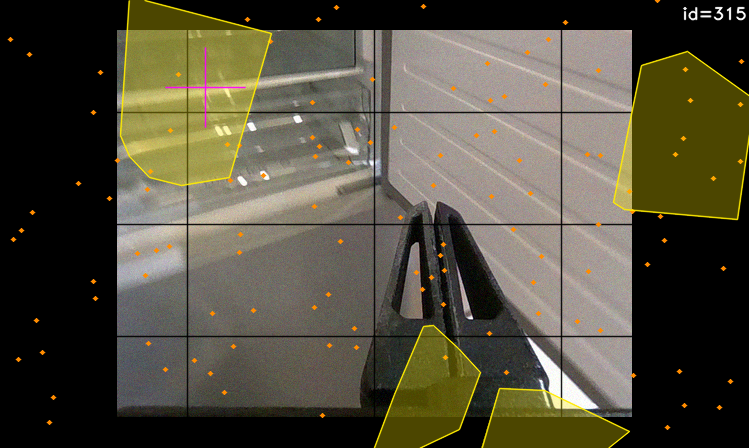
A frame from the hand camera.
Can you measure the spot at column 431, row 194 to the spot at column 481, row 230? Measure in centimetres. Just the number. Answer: 11.4
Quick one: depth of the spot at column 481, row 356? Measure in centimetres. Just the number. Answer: 7.0
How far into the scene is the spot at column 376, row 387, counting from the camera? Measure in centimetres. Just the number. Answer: 6.6
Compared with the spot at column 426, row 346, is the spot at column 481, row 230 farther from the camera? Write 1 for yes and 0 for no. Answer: 1
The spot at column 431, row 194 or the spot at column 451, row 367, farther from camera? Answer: spot at column 431, row 194
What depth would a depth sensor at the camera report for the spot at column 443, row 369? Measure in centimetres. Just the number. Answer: 6.9
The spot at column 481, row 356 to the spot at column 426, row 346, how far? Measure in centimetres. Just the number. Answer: 1.2
